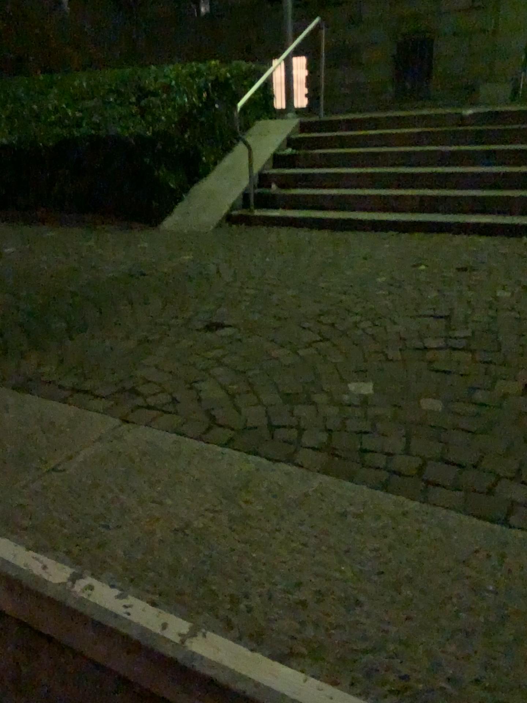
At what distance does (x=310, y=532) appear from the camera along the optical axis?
1378 mm

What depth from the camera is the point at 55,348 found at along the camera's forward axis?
2617 millimetres

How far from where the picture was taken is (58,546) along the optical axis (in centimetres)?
138

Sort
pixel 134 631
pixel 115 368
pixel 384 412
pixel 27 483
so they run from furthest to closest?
pixel 115 368 → pixel 384 412 → pixel 27 483 → pixel 134 631

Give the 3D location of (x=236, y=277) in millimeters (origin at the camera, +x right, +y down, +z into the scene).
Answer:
(-162, -410, 3582)

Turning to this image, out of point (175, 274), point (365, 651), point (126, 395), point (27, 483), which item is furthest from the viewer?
point (175, 274)

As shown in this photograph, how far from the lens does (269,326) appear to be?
9.00 ft

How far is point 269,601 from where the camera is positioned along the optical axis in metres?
1.19

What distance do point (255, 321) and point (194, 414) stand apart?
947mm

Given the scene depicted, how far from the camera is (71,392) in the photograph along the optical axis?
2.17 meters

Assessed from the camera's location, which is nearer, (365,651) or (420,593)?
(365,651)

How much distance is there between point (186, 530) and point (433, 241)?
135 inches

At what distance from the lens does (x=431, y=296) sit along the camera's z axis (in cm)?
303

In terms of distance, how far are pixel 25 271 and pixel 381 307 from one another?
247 cm

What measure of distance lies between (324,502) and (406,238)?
131 inches

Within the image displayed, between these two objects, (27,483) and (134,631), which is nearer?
(134,631)

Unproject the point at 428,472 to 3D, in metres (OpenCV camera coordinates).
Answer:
(0.46, 0.35, 1.60)

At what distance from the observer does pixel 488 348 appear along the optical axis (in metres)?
2.37

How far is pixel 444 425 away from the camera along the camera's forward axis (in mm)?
1848

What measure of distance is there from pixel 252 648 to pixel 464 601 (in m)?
0.43

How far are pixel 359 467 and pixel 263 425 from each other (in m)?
0.37

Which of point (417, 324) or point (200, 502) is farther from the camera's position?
point (417, 324)

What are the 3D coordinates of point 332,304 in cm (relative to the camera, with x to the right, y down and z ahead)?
(36, -20, 299)
